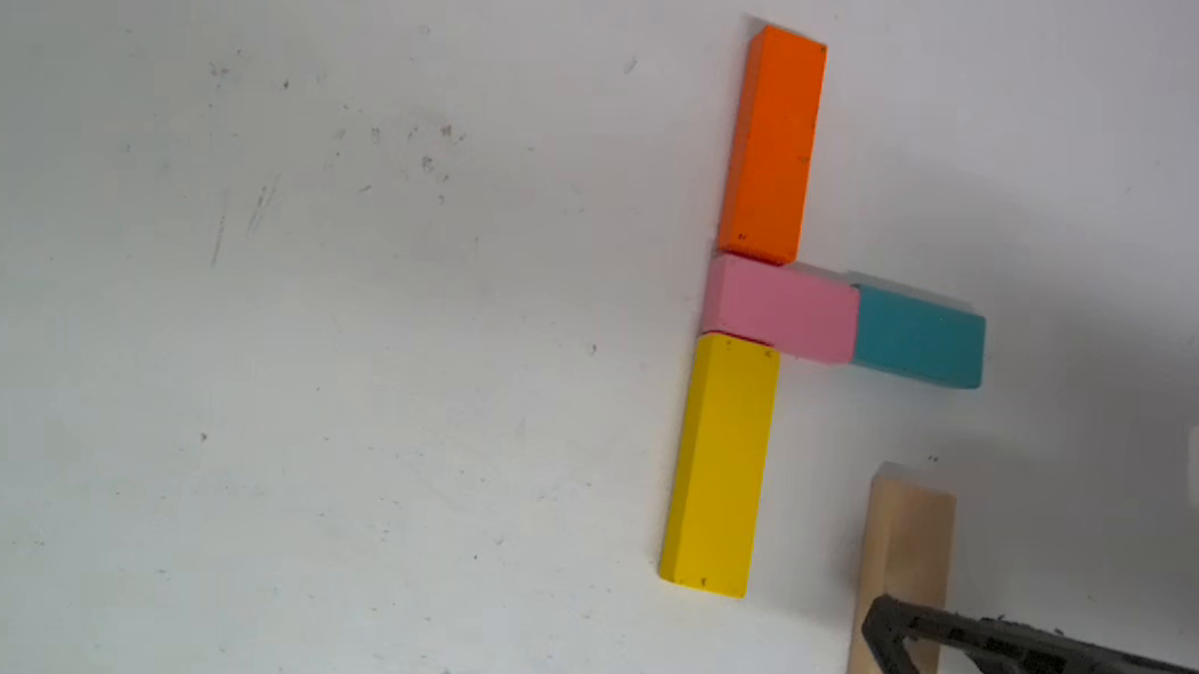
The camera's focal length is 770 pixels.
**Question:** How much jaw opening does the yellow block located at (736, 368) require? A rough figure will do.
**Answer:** 33 millimetres

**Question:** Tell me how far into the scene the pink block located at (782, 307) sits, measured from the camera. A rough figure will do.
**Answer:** 297 millimetres

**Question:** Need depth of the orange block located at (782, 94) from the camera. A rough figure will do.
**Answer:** 308 millimetres

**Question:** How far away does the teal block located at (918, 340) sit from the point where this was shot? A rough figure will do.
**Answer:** 307 millimetres

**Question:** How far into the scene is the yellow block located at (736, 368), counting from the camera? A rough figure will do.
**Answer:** 290 millimetres

